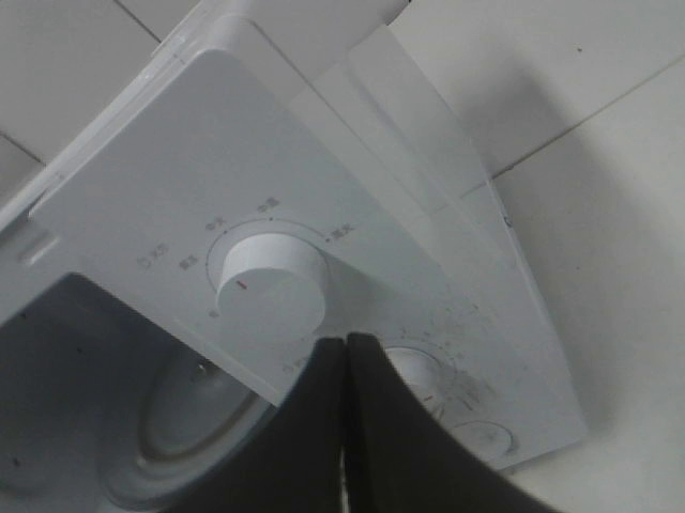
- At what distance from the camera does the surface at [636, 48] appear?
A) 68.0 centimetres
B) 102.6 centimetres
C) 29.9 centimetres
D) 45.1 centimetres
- D)
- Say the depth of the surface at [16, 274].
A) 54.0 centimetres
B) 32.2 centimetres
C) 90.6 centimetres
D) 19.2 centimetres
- D)
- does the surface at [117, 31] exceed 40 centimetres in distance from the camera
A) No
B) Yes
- B)
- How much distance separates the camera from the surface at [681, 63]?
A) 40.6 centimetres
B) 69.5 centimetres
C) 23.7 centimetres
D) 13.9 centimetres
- A)
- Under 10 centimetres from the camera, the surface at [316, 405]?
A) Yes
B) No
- A)
